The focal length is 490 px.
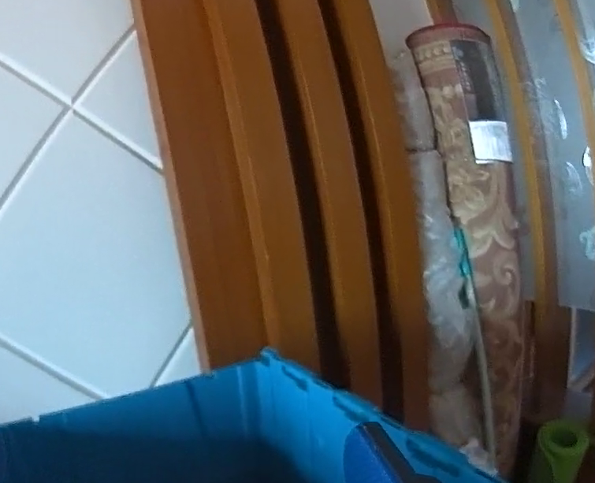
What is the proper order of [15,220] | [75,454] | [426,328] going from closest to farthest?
[75,454], [15,220], [426,328]

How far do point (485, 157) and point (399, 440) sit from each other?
32.84 inches

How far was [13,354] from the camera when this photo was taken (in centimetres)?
72.4

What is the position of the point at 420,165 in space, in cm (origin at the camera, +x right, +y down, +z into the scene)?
(27.8, -16.8, 105.3)

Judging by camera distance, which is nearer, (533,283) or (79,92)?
(79,92)

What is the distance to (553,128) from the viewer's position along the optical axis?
1.15 meters

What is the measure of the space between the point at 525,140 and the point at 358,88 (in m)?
0.54

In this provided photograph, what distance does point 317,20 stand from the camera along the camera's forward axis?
87.7 centimetres

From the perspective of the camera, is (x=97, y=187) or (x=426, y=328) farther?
(x=426, y=328)

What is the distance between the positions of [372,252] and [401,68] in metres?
0.44

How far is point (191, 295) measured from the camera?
2.668 feet

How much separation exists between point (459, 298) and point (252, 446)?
0.61 meters

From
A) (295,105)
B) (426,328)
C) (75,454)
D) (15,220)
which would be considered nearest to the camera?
(75,454)

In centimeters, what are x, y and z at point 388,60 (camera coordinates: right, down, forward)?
(24.0, -43.7, 112.2)

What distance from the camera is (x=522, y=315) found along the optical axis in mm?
1098

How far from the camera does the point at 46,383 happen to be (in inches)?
29.78

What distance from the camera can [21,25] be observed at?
2.385 feet

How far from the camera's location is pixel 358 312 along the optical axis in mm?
932

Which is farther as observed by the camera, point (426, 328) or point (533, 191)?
point (533, 191)

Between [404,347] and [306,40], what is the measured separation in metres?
0.64

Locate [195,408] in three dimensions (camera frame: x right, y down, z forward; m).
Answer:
(-0.126, 0.212, 0.583)

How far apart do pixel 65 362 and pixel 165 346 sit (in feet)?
0.63

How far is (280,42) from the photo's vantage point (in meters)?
0.87
